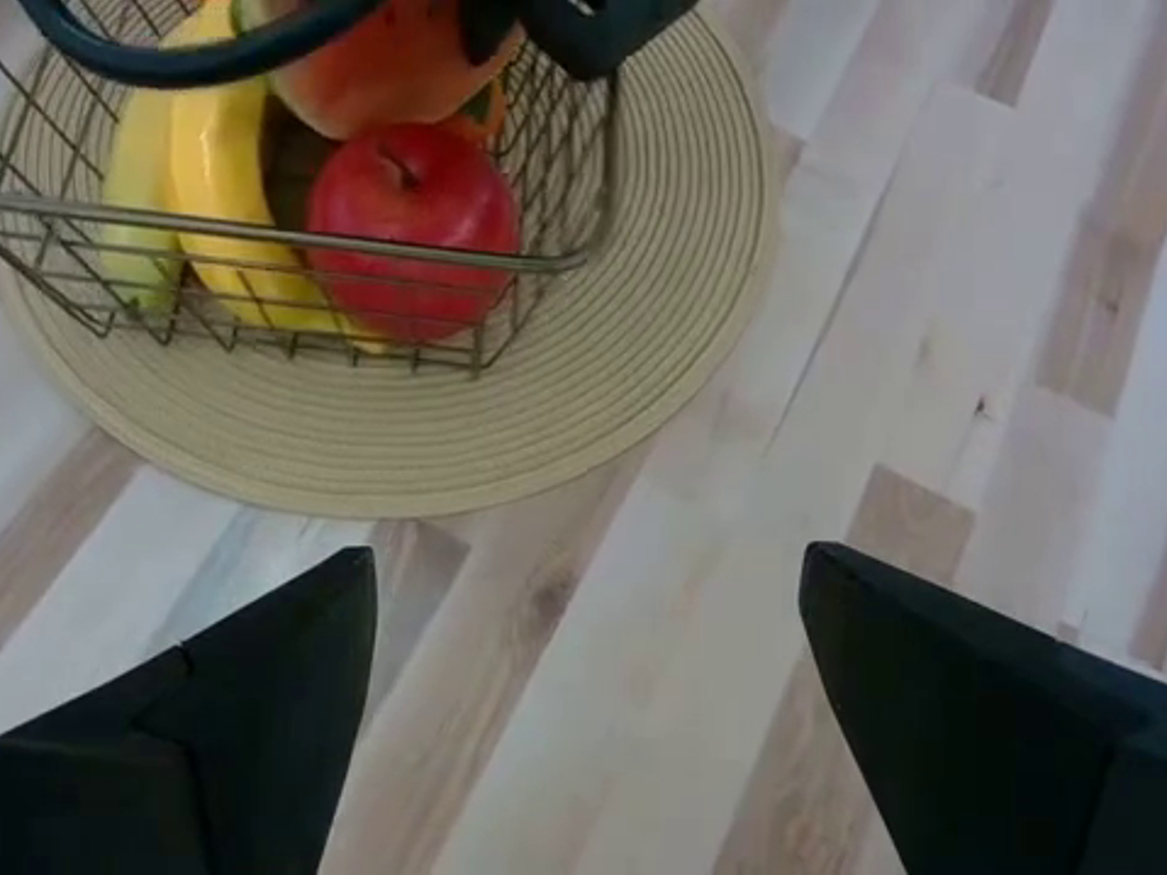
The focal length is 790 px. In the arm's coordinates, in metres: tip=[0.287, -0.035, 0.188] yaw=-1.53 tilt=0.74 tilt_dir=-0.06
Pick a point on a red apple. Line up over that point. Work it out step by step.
Red apple: at (408, 184)
Where the gripper would land: (494, 697)
Gap right in the picture ≈ -0.039 m
Gap up in the picture ≈ 0.173 m
Picture right, in the arm's axes = (cos(yaw), sin(yaw)) = (cos(-1.53), sin(-1.53)) = (0.041, -0.999)
Picture up, in the arm's axes = (-sin(yaw), cos(yaw)) = (0.999, 0.041)
Move = gap right × picture right + gap up × picture up = -0.039 × (0.041, -0.999) + 0.173 × (0.999, 0.041) = (0.171, 0.046) m
Goal = tip + move = (0.287, -0.035) + (0.171, 0.046) = (0.458, 0.011) m
Length of the move = √(0.171² + 0.046²) = 0.177 m
Lined up already (within 0.02 m)? 0.177 ≥ 0.02, so no
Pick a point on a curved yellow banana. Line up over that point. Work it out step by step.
Curved yellow banana: at (220, 115)
Where the gripper would land: (494, 697)
Gap right in the picture ≈ -0.116 m
Gap up in the picture ≈ 0.215 m
Picture right, in the arm's axes = (cos(yaw), sin(yaw)) = (cos(-1.53), sin(-1.53)) = (0.041, -0.999)
Picture up, in the arm's axes = (-sin(yaw), cos(yaw)) = (0.999, 0.041)
Move = gap right × picture right + gap up × picture up = -0.116 × (0.041, -0.999) + 0.215 × (0.999, 0.041) = (0.210, 0.125) m
Goal = tip + move = (0.287, -0.035) + (0.210, 0.125) = (0.497, 0.090) m
Length of the move = √(0.210² + 0.125²) = 0.244 m
Lined up already (within 0.02 m)? 0.244 ≥ 0.02, so no
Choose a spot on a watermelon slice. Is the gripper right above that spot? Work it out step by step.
Watermelon slice: at (393, 74)
Where the gripper would land: (494, 697)
Gap right in the picture ≈ -0.043 m
Gap up in the picture ≈ 0.190 m
Picture right, in the arm's axes = (cos(yaw), sin(yaw)) = (cos(-1.53), sin(-1.53)) = (0.041, -0.999)
Picture up, in the arm's axes = (-sin(yaw), cos(yaw)) = (0.999, 0.041)
Move = gap right × picture right + gap up × picture up = -0.043 × (0.041, -0.999) + 0.190 × (0.999, 0.041) = (0.188, 0.051) m
Goal = tip + move = (0.287, -0.035) + (0.188, 0.051) = (0.475, 0.016) m
Length of the move = √(0.188² + 0.051²) = 0.195 m
Lined up (within 0.02 m)? 0.195 ≥ 0.02, so no
